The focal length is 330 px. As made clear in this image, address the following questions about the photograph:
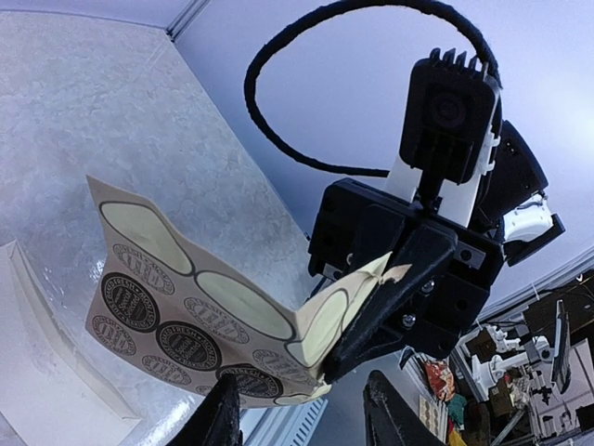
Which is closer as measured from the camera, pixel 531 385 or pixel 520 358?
pixel 520 358

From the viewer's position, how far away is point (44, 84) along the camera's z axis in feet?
1.119

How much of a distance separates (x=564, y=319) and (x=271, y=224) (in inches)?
25.05

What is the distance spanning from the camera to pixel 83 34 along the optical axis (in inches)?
17.37

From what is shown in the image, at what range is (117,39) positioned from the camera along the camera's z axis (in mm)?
516

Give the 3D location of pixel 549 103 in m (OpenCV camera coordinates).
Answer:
(0.498, -0.237, 0.484)

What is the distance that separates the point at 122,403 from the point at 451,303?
30.2 centimetres

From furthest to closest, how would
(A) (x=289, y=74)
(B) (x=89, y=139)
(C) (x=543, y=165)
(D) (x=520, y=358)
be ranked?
(D) (x=520, y=358), (A) (x=289, y=74), (C) (x=543, y=165), (B) (x=89, y=139)

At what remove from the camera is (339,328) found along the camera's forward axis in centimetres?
9.6

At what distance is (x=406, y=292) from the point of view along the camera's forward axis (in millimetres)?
114

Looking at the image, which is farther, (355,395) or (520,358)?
(520,358)

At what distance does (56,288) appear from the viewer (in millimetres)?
261

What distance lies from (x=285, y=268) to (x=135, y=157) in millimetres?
313

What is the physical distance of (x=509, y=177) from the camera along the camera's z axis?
0.189 meters

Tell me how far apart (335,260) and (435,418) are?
0.811 m

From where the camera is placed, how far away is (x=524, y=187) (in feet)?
0.618

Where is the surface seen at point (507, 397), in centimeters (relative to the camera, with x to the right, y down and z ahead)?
(189.6, 157.2, 226.4)
